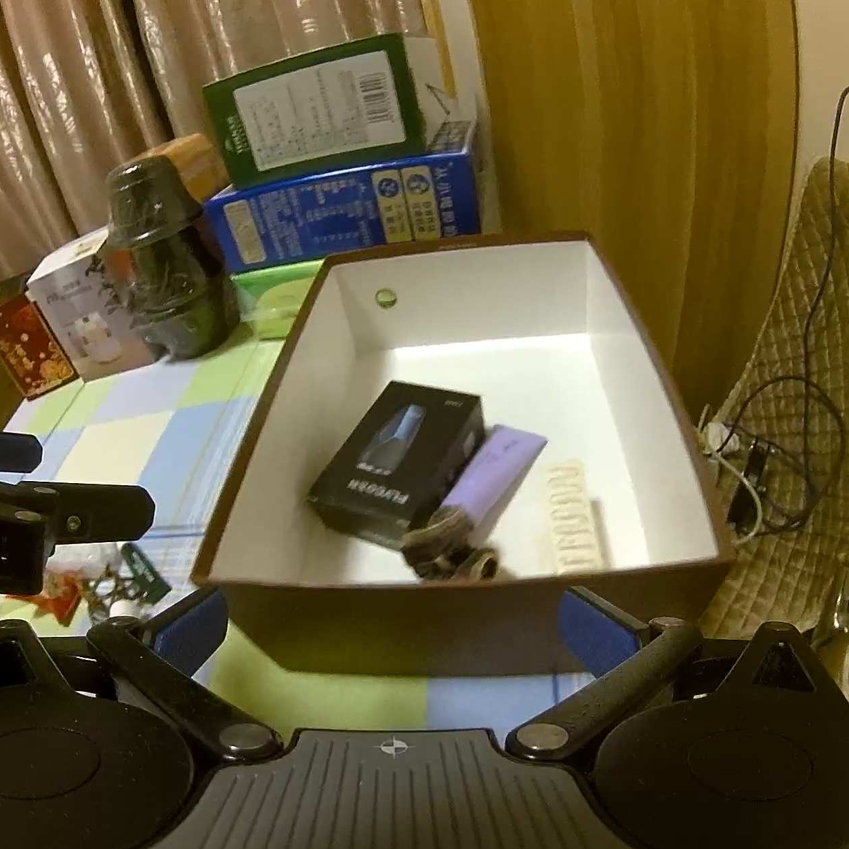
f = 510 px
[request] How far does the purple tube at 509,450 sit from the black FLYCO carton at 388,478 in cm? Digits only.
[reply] 9.9
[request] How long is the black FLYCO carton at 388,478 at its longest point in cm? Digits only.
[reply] 13.2
